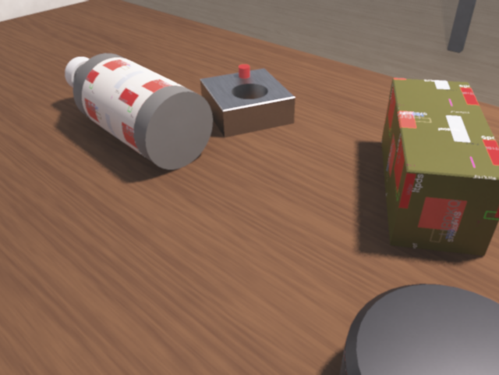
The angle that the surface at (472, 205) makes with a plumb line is 0 deg.
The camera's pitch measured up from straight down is 53 deg.
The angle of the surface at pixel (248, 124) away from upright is 0 deg.
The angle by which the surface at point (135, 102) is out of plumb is 48 deg.
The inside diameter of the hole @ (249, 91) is 0.032m.
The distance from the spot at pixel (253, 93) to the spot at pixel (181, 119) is 0.107m.
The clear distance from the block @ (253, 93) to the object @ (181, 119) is 0.019m.
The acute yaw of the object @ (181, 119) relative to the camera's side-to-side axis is 46 deg.
